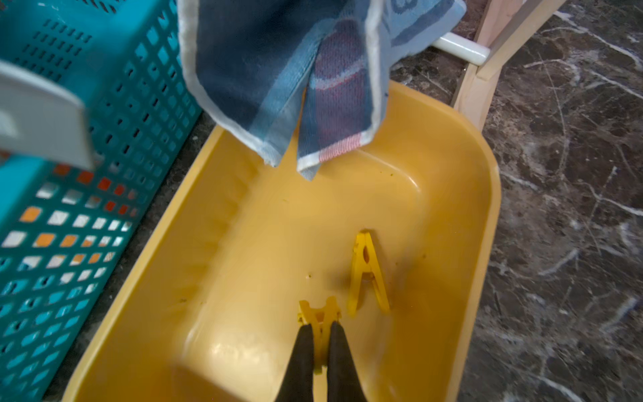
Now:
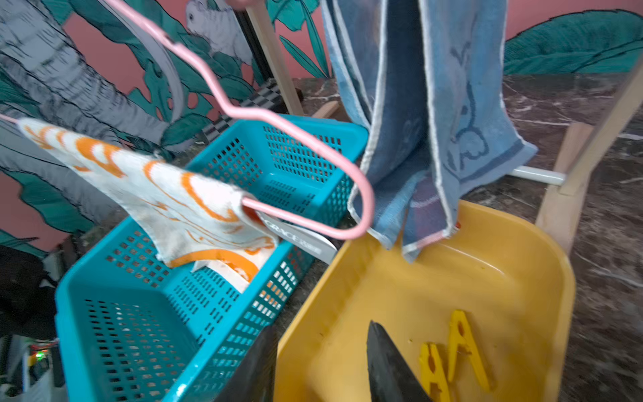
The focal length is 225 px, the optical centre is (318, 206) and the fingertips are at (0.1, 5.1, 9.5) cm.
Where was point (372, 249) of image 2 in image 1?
[253, 160]
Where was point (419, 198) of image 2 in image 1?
[325, 72]
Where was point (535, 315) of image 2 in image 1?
[447, 230]
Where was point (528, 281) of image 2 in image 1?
[446, 193]
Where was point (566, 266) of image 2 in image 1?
[495, 175]
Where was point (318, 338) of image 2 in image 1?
[179, 305]
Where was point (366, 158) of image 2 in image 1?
out of view
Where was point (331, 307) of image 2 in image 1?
[190, 260]
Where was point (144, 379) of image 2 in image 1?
out of view
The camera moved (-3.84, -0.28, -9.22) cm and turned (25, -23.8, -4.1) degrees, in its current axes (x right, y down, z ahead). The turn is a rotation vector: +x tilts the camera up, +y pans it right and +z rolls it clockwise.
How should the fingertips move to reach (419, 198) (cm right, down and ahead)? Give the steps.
Match in image 1: (325, 72)
Lens distortion: small, but non-square pixels can throw off triangulation
Depth ≈ 22.9 cm
Right of the camera = (x - centre x) · depth / focal length = (419 - 318) · 22.9 / 225 = 10.3 cm
Down from the camera = (y - centre y) · depth / focal length = (198 - 206) · 22.9 / 225 = -0.8 cm
From the fingertips = (right, down, depth) - fingertips = (10.3, -0.8, 22.9) - (0.1, 5.1, 9.5) = (10.2, -5.9, 13.4) cm
Would closing now pinch that exact spot? no
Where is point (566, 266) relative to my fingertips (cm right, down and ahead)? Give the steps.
Match in image 1: (495, 175)
Lens distortion: small
Without the rotation = (495, 175) rotated by (-25, 23.8, 4.1) degrees = (767, 320)
Shift in x = 767 - 566 = 201 px
Pixels from centre = 767 - 318 = 449 px
Depth = (focal length · move right - pixels from centre · move ahead) / shift = (225 · (-3.84) - 449 · (-9.22)) / 201 = (-864 - (-4139.78)) / 201 = 3275.78 / 201 = 16.3 cm
Right of the camera ≈ 18.0 cm
Down from the camera ≈ 4.0 cm
From the fingertips = (right, down, depth) - fingertips = (18.0, 4.0, 16.3) - (0.1, 5.1, 9.5) = (17.9, -1.1, 6.8) cm
Would closing now pinch that exact spot? no
